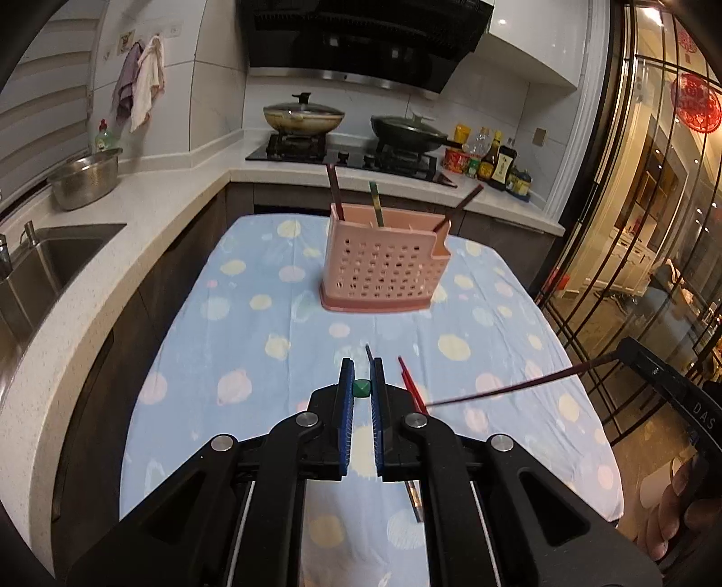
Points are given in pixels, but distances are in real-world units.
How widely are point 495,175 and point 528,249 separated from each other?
0.384 metres

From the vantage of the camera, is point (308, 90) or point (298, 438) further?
point (308, 90)

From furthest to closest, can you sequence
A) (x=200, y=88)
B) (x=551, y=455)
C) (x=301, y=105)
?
(x=301, y=105) > (x=200, y=88) > (x=551, y=455)

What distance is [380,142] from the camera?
1084 mm

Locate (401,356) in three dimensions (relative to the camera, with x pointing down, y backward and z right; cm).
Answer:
(8.7, -37.0, 5.5)

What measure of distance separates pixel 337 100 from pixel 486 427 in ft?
4.426

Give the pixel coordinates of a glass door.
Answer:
[654,226]

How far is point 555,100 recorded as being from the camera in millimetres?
854

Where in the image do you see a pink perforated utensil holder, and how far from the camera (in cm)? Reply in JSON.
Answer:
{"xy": [384, 267], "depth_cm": 37.8}

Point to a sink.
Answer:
(41, 271)

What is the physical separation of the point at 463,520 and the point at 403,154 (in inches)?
45.98

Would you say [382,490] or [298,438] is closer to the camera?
[298,438]

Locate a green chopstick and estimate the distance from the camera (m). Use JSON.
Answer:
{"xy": [362, 389], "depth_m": 0.122}

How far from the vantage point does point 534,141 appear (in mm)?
1070

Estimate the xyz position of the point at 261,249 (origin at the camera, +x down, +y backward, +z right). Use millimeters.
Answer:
(-84, -501, -192)

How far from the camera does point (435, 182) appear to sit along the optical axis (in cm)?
91.2

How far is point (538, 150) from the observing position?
105.1 centimetres

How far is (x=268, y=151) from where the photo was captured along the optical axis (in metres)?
0.875

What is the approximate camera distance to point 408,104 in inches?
43.68

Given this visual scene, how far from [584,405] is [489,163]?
115.8 centimetres

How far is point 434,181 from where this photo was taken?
0.915m

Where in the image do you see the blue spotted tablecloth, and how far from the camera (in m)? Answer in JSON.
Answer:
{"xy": [253, 352], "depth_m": 0.325}
